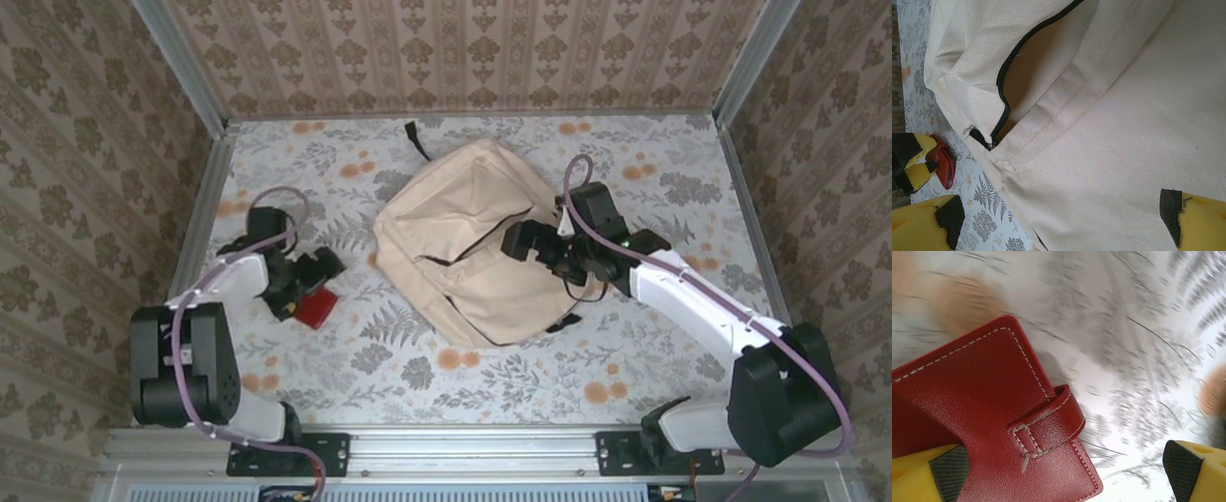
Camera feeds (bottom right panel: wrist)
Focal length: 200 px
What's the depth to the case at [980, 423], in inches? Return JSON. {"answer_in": 3.5}
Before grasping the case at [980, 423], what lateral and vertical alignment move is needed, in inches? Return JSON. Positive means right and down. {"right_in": -1.5, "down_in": -0.6}
